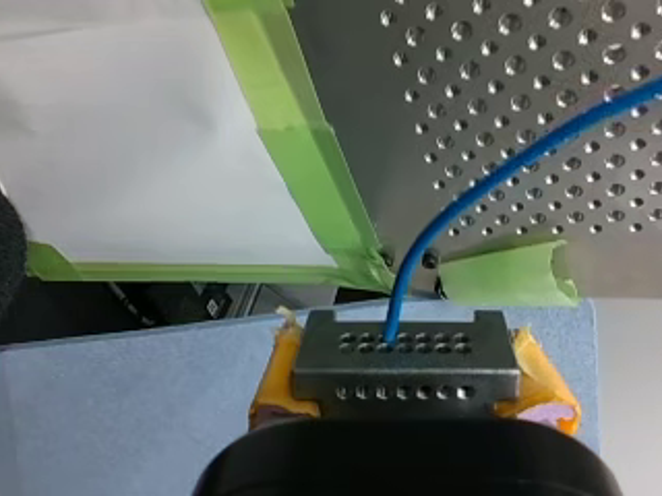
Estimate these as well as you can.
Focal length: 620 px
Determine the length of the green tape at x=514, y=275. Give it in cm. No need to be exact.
8 cm

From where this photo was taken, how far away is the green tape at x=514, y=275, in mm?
371 mm

